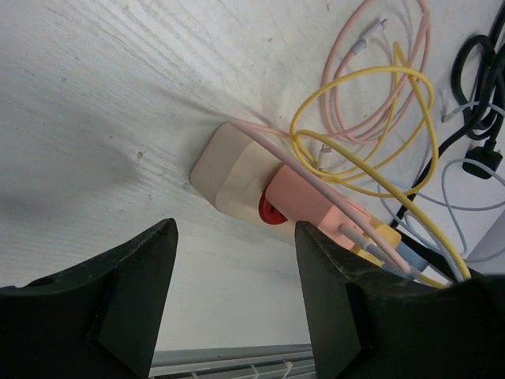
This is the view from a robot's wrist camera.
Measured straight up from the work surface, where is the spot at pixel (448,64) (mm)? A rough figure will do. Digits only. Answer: 0
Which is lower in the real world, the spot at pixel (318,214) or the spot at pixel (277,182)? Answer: spot at pixel (277,182)
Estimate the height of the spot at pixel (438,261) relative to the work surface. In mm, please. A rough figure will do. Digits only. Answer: 85
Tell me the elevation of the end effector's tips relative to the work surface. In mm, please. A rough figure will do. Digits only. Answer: 50
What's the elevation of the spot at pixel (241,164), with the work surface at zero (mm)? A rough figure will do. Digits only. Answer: 28
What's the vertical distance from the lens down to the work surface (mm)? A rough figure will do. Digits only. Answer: 149
